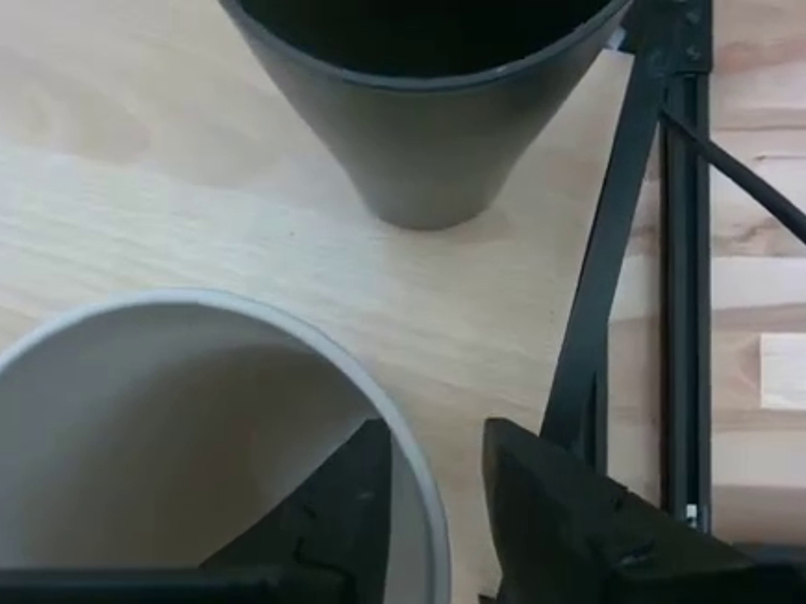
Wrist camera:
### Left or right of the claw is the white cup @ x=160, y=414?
Confirmed: left.

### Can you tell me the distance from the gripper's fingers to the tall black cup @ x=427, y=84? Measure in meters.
I estimate 0.060 m.

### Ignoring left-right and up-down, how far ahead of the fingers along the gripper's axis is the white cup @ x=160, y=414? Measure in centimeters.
2.6 cm along the approach axis.

